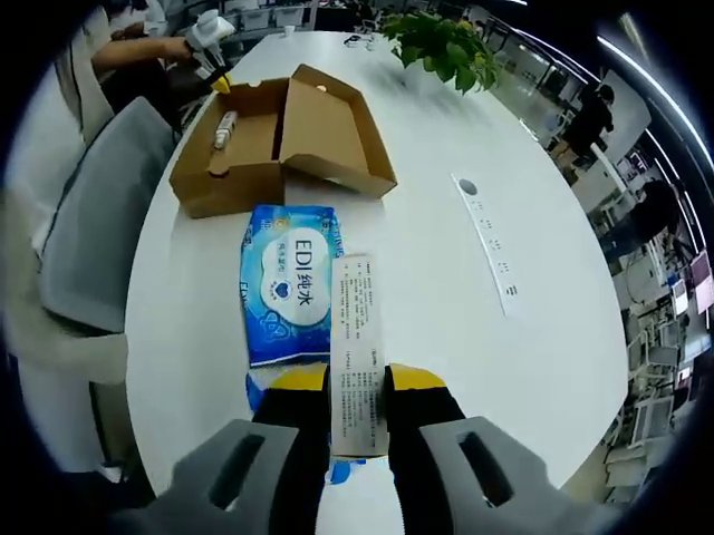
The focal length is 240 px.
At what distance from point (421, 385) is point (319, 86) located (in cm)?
53.5

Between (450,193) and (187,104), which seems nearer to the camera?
(450,193)

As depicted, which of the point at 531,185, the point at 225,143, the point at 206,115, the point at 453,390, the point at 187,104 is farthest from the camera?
the point at 187,104

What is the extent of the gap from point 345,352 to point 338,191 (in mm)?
281

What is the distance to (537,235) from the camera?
39.2 cm

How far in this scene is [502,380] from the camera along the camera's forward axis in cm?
25.7

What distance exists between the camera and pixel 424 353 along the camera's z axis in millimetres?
263

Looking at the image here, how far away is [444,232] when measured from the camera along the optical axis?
0.346 meters

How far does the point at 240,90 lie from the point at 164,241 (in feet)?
1.109

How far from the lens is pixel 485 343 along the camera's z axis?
278 mm

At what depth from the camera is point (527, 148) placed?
0.581m

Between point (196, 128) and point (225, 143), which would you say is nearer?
point (196, 128)

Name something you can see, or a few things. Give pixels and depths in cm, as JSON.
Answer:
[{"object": "wipes pack", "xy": [288, 284], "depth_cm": 23.7}, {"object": "box", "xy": [240, 167], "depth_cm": 23.1}]

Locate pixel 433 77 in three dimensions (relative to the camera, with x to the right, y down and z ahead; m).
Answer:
(0.225, -0.557, 0.512)

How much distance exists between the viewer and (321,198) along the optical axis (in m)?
0.336

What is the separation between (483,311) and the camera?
299 mm

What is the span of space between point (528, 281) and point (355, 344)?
14.74 inches

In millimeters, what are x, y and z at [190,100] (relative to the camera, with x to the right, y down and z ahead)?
(-1687, -1636, 1461)
